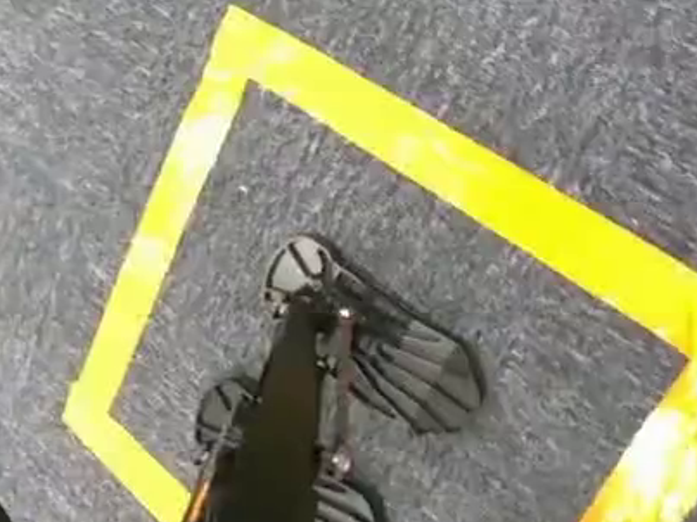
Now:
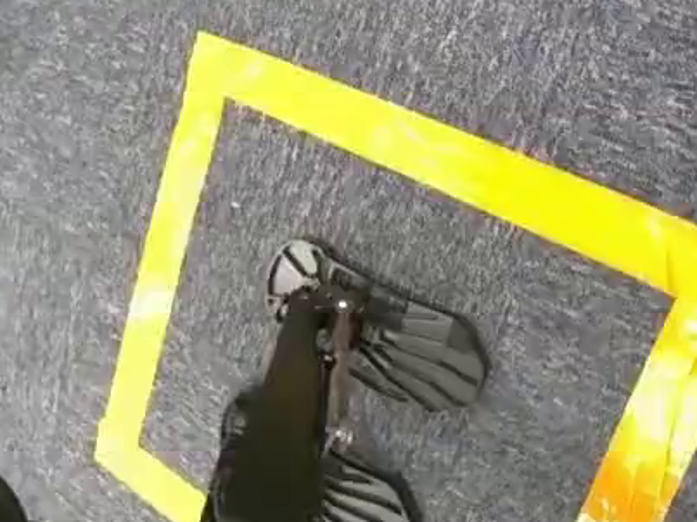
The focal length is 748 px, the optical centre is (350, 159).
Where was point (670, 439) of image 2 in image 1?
[662, 500]
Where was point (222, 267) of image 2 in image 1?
[220, 250]
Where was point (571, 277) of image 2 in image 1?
[585, 320]
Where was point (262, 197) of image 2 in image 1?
[272, 186]
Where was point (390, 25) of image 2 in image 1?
[433, 30]
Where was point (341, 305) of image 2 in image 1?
[343, 313]
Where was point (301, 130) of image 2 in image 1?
[324, 124]
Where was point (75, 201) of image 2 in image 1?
[76, 158]
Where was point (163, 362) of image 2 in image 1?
[146, 335]
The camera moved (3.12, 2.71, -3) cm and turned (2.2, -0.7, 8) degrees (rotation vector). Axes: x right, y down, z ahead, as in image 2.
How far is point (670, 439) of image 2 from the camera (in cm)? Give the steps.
Same point in image 1: (662, 500)
Lens distortion: small
Without the rotation = (662, 500) rotated by (-2.2, 0.7, -8) degrees = (726, 488)
Disparity in x = 726 - 670 = 56 px
Pixels from centre = 726 - 350 = 376 px
Depth = (focal length × move right - pixels from centre × move ahead) / disparity = (748 × 3.12 - 376 × (-3)) / 56 = (2333.76 - (-1128)) / 56 = 3461.76 / 56 = 61.8 cm
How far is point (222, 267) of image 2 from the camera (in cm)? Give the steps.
Same point in image 1: (220, 250)
Lens distortion: small
Without the rotation = (220, 250) rotated by (-2.2, 0.7, -8) degrees = (245, 296)
Disparity in y = 296 - 267 = 29 px
Pixels from centre = 296 - 159 = 137 px
Depth = (focal length × move down - pixels from centre × move ahead) / disparity = (748 × 2.71 - 137 × (-3)) / 29 = (2027.08 - (-411)) / 29 = 2438.08 / 29 = 84.1 cm
